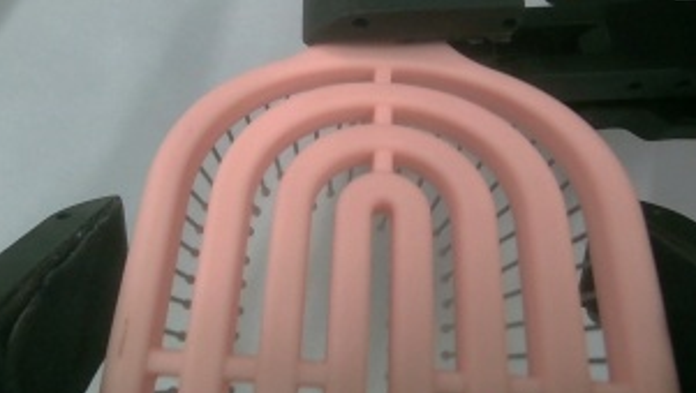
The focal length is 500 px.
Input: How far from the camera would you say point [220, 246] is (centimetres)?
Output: Roughly 7.1 centimetres
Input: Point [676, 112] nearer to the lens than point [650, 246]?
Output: No
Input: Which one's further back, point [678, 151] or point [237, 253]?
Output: Point [678, 151]
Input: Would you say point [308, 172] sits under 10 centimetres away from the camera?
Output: Yes
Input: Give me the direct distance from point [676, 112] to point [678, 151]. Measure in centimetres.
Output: Roughly 11.7 centimetres
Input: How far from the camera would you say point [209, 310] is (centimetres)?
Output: Roughly 6.7 centimetres
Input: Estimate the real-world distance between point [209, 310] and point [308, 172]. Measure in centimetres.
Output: Roughly 2.4 centimetres
